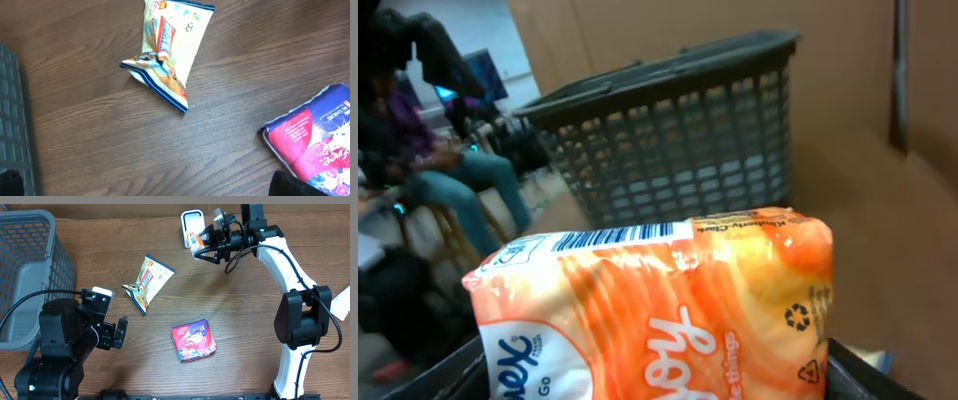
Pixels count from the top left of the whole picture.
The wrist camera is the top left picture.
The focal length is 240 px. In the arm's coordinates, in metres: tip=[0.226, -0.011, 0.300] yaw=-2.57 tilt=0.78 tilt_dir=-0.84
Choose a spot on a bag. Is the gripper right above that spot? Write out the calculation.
Bag: pixel (168, 48)
Where the gripper would land: (169, 178)
Gap right in the image ≈ 0.004 m
Gap up in the image ≈ 0.206 m
Image right, in the arm's axes = (cos(yaw), sin(yaw)) = (cos(-2.57), sin(-2.57)) = (-0.841, -0.541)
Image up, in the arm's axes = (-sin(yaw), cos(yaw)) = (0.541, -0.841)
Move = gap right · image right + gap up · image up = 0.004 · (-0.841, -0.541) + 0.206 · (0.541, -0.841) = (0.108, -0.175) m
Goal = tip + move = (0.226, -0.011) + (0.108, -0.175) = (0.334, -0.186) m
Distance to move = √(0.108² + (-0.175)²) = 0.206 m
Lined up (within 0.02 m)? 0.206 ≥ 0.02, so no
